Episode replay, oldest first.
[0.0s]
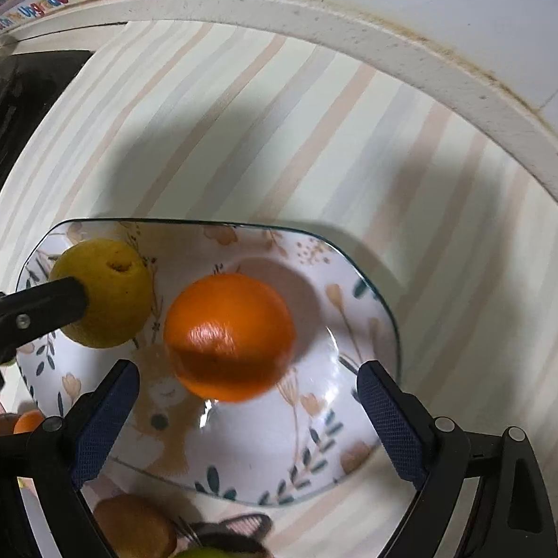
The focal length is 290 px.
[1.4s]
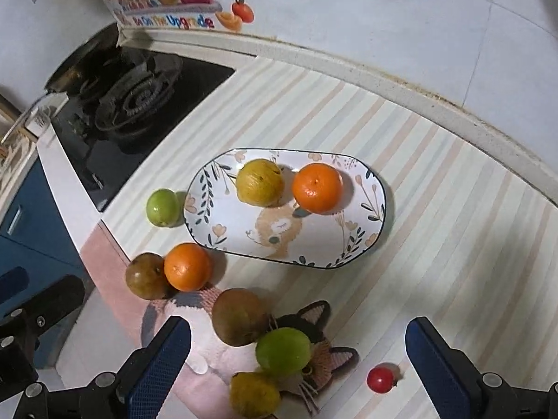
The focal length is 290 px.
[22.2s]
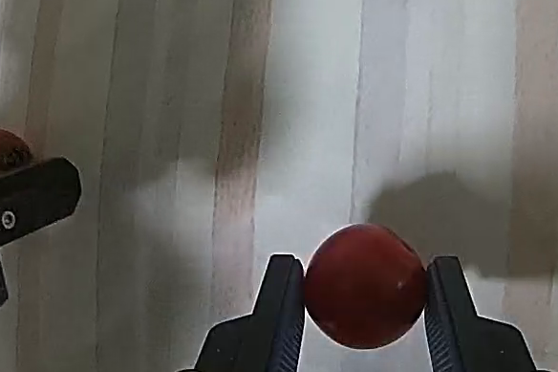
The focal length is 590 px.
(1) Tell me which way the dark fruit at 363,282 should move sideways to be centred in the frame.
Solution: Left.
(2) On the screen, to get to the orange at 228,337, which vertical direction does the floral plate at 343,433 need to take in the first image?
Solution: Up.
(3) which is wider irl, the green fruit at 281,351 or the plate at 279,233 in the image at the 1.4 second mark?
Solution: The plate.
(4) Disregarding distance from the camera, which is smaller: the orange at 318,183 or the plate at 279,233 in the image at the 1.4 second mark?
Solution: The orange.
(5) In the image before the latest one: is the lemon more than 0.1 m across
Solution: No.
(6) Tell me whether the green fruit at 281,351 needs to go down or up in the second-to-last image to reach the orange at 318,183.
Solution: Up.
